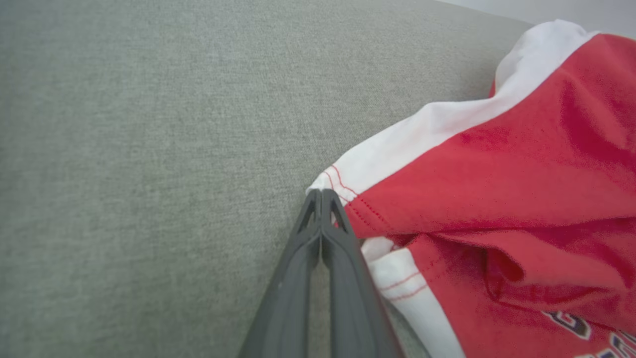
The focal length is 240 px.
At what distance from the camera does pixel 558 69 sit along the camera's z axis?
5.29 inches

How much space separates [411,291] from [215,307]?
6.9cm

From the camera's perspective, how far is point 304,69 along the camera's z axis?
14.4 centimetres

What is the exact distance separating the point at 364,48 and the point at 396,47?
29mm

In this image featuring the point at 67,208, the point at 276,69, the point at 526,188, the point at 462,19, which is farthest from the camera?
the point at 462,19

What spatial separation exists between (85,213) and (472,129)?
17.5cm

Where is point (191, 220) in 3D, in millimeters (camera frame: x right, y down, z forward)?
(-46, 18, 90)

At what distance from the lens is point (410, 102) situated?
0.495ft

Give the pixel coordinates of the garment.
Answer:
(497, 174)

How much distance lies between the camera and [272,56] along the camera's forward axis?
0.473ft

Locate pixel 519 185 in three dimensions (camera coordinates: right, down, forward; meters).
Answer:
(0.096, 0.006, 0.111)

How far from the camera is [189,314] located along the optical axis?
78mm

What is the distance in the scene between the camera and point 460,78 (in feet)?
0.600

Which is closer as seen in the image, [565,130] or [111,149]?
[111,149]

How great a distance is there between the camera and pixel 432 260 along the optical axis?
9.4cm

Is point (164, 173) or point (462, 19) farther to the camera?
point (462, 19)

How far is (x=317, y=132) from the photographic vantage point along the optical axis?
4.81 inches

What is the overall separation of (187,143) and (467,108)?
140mm
